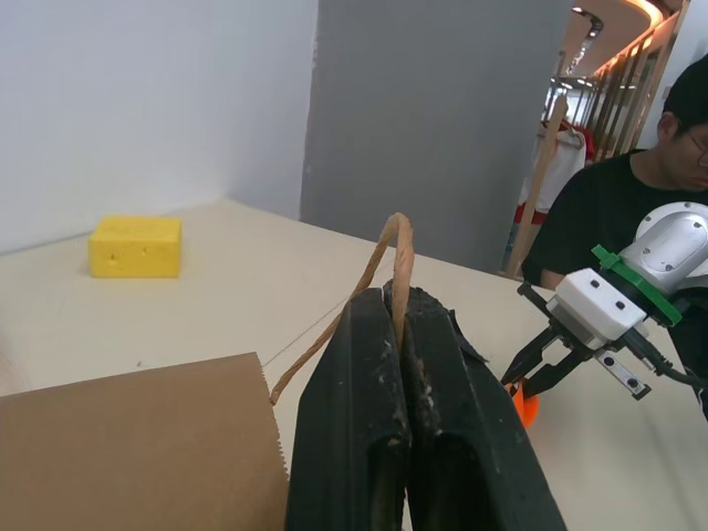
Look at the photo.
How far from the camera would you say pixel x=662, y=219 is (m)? Around 0.315 meters.
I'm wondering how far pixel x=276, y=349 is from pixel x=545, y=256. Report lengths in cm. Around 67.8 centimeters, point to point.
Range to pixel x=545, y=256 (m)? It's roughly 0.897 meters from the lens.
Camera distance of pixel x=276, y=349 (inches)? It's roughly 16.5 inches from the lens.
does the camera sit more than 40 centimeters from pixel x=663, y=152 Yes
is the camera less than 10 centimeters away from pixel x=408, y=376 Yes
